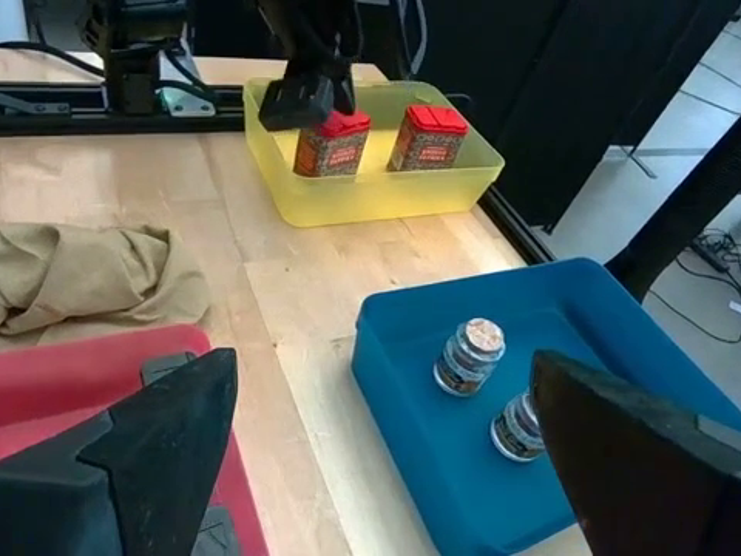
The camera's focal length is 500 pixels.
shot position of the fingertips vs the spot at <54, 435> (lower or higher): higher
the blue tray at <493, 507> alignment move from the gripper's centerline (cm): 10 right / 21 down
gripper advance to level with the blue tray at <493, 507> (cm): 17
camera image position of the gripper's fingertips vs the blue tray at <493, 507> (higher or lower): higher
